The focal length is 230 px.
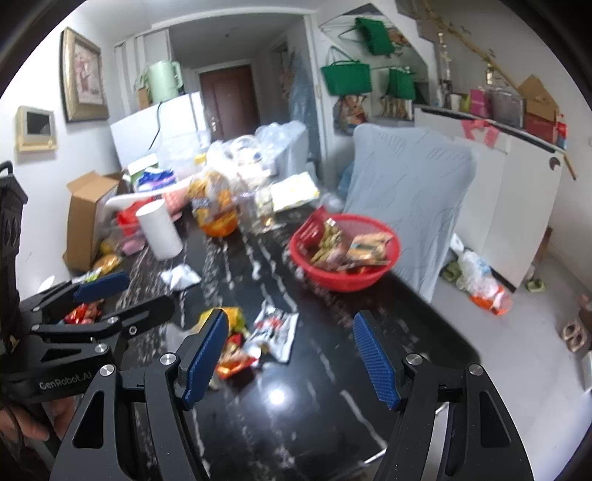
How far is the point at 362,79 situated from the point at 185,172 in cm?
181.2

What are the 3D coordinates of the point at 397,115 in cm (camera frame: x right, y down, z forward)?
(113.1, -146.1, 192.6)

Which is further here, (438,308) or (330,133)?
(330,133)

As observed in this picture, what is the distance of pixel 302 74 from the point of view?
175.0cm

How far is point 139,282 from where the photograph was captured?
1.415 feet

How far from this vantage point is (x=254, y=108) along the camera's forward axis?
340.4 centimetres

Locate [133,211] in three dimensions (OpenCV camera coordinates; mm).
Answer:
(-478, -125, 564)

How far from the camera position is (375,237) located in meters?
0.340

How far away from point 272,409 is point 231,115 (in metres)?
4.157

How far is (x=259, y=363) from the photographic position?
26.8cm

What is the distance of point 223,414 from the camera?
211 millimetres

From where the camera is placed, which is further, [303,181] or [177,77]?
[177,77]

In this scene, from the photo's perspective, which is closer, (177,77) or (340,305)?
(340,305)

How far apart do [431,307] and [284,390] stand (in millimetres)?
243

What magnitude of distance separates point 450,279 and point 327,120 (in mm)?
1680

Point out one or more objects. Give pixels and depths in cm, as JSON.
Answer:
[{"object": "white-red packet", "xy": [278, 327], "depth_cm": 28.2}]

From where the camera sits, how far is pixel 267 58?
8.272ft

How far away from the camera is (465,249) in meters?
1.255
